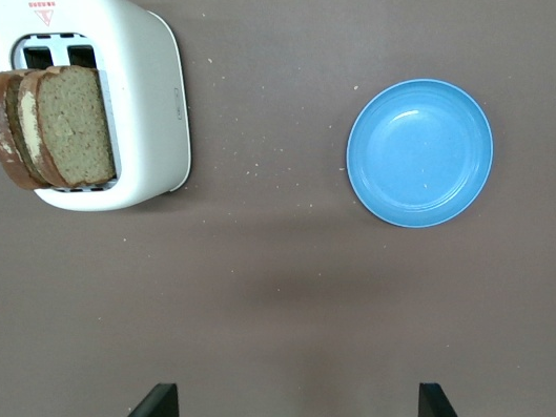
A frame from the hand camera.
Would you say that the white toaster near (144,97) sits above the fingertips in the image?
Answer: Yes.
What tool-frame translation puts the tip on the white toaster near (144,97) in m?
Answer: 0.179 meters left, 0.185 meters up and 0.274 meters forward, gripper frame.
